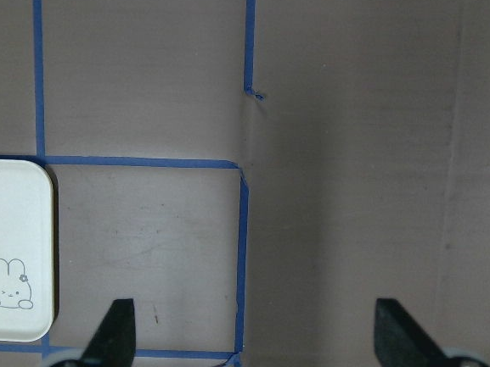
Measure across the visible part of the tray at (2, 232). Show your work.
Actual size ≈ 22.8 cm
Opposite edges: (4, 159), (4, 341)
Size in pixels = 341 − 159 = 182 px
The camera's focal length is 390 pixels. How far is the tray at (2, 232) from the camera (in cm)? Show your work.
Depth = focal length × actual size / size in pixels = 390 × 22.8 / 182 = 48.9 cm
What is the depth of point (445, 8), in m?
0.441
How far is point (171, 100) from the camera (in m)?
0.455
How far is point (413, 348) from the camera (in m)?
0.116
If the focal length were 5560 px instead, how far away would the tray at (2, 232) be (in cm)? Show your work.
Depth = focal length × actual size / size in pixels = 5560 × 22.8 / 182 = 696.5 cm
